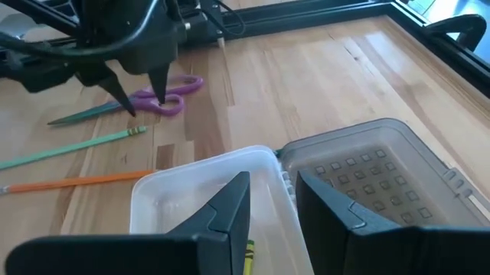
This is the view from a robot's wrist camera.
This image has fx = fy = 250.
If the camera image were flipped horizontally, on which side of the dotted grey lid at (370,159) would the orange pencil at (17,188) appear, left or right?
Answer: Right
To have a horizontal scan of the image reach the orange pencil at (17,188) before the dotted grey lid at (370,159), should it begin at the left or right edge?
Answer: Left
